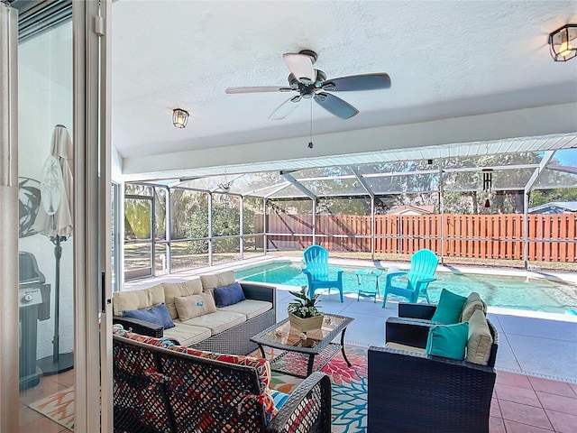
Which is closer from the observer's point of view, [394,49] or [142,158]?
[394,49]

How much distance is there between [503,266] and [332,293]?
17.4ft

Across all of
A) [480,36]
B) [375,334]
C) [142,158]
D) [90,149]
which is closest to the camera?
[90,149]

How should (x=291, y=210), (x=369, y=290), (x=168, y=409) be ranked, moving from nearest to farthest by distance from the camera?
(x=168, y=409) → (x=369, y=290) → (x=291, y=210)

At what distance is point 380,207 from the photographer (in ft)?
33.7

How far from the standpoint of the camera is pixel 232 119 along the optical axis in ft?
15.1

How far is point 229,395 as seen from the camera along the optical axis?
156cm

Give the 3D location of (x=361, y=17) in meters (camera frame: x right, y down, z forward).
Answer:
(0.54, -1.49, 2.56)

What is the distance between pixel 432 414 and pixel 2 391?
7.38 ft

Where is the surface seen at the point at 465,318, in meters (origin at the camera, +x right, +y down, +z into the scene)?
(1.33, 0.77, 2.57)

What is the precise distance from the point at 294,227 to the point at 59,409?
1047 cm

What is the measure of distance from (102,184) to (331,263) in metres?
9.45

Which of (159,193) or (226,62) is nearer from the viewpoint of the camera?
(226,62)

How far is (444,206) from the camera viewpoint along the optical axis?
959 cm

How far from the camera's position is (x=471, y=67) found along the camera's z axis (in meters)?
3.10

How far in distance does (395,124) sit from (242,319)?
295 cm

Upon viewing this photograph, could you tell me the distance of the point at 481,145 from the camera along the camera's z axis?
4.14 m

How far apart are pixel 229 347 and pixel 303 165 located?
122 inches

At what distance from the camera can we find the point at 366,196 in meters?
10.3

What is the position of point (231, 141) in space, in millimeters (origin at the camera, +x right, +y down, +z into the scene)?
(-876, -1152, 5242)

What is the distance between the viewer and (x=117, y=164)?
624 centimetres

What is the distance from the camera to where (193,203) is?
9.34 meters

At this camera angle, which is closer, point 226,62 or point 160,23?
point 160,23
